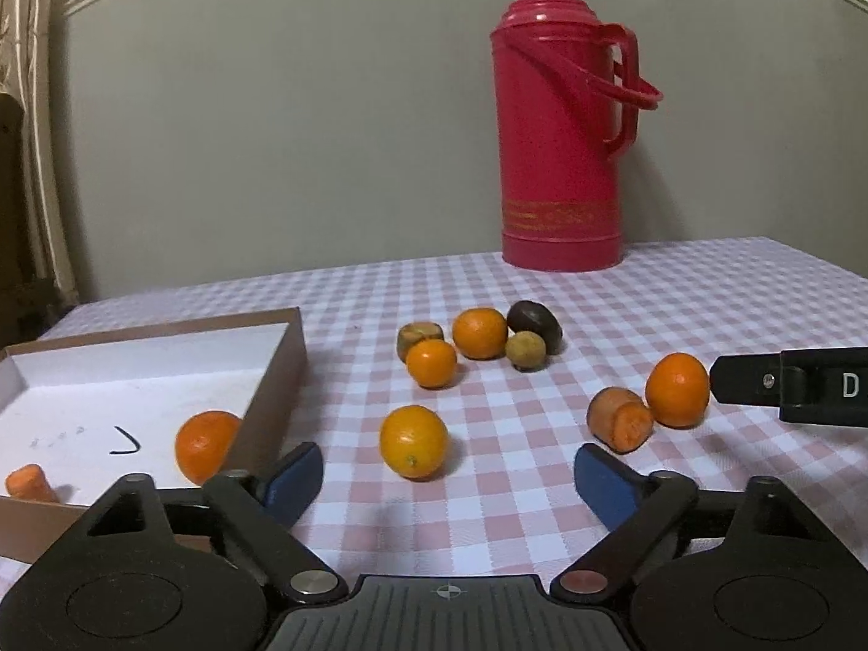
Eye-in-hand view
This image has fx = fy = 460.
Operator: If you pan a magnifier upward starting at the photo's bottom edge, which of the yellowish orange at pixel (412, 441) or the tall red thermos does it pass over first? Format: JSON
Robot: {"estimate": "the yellowish orange"}
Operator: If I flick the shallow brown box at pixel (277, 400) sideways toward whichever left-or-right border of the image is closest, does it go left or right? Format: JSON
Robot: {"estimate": "left"}
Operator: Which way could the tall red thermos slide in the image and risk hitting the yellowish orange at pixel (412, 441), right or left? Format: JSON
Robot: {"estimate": "left"}
